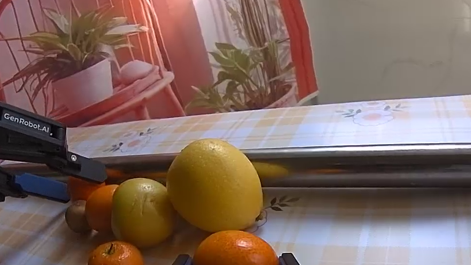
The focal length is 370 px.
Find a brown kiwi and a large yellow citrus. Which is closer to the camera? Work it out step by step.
Brown kiwi: at (77, 215), depth: about 26.6 cm
Large yellow citrus: at (215, 184), depth: about 20.5 cm
Depths: 20.5 < 26.6
Closer: large yellow citrus
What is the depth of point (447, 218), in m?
0.181
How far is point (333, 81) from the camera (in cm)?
124.4
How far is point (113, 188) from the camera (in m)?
0.259
